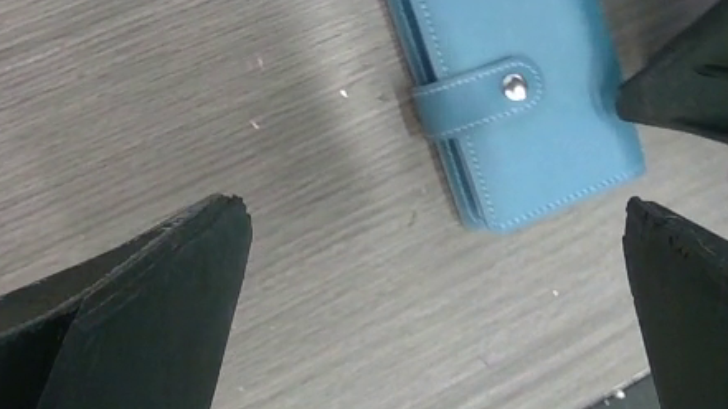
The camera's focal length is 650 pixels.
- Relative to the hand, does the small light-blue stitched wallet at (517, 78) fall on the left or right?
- Right.
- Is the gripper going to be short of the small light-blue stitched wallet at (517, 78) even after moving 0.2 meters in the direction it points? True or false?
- False.
